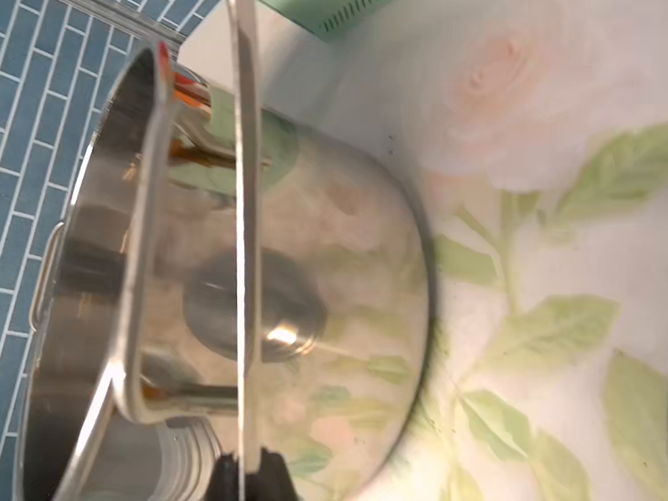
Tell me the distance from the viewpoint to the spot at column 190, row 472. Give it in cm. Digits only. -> 19
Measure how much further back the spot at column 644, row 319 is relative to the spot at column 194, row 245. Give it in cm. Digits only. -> 4
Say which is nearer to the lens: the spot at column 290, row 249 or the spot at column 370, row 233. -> spot at column 290, row 249
